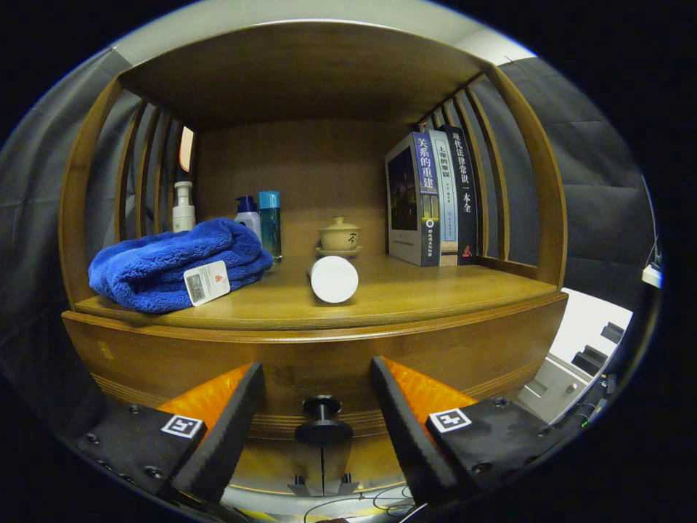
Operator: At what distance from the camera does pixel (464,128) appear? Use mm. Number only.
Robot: 338
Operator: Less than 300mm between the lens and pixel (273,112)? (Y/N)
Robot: N.
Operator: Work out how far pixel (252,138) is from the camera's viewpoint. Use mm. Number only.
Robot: 466
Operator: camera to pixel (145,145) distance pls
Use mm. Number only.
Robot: 240
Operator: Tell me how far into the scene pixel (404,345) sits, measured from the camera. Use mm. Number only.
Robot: 153
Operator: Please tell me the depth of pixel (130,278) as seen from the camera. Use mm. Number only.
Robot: 118
